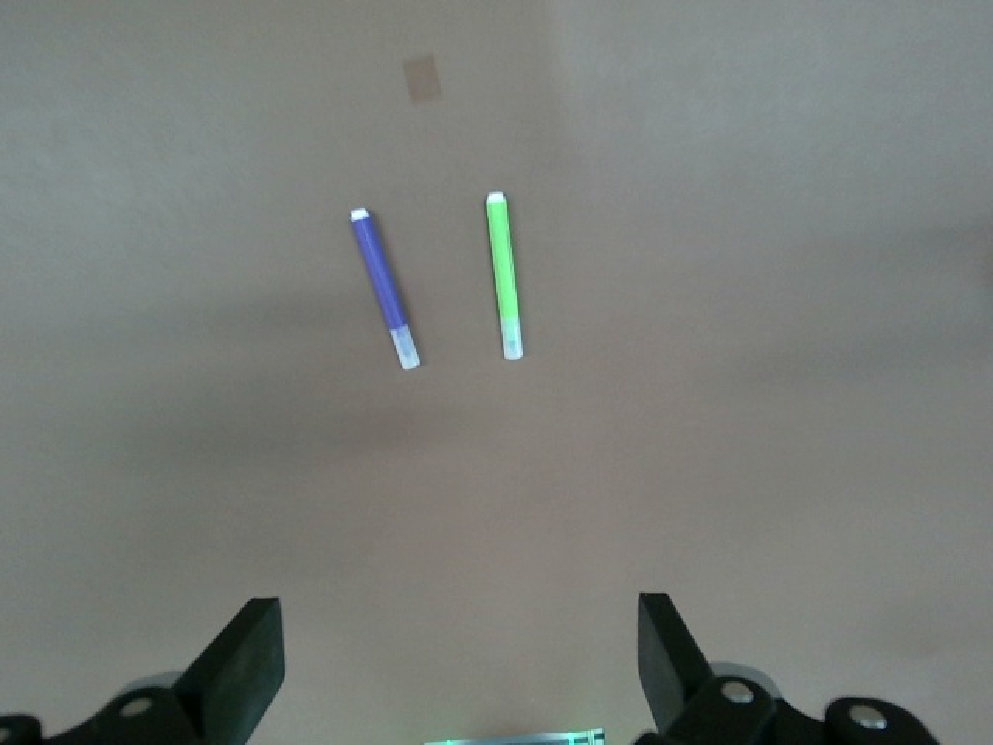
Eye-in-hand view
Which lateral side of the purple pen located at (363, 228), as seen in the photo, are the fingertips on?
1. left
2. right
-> 2
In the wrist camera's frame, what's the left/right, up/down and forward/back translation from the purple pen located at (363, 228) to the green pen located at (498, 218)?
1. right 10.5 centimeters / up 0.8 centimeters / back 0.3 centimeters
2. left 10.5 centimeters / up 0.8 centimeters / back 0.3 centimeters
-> 1
